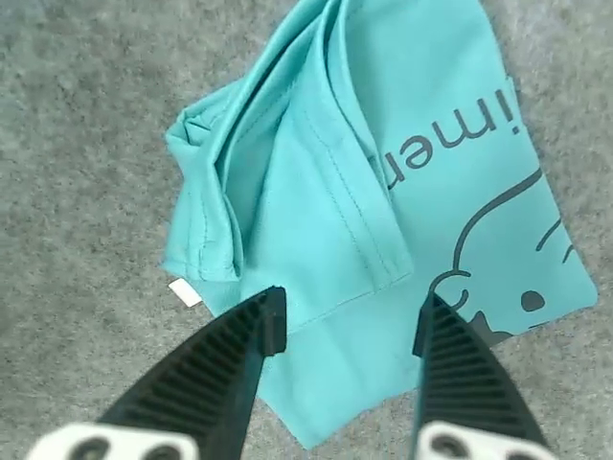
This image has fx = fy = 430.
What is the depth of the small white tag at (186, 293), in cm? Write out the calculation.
Real size ≈ 1.5 cm
Endpoints: (174, 280), (197, 304)
Size in pixels = √((197 - 174)² + (304 - 280)²) = 33 px
Depth = focal length × real size / size in pixels = 430 × 1.5 / 33 = 19.5 cm
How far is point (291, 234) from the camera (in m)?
0.17
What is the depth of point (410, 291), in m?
0.19
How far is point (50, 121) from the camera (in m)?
0.17
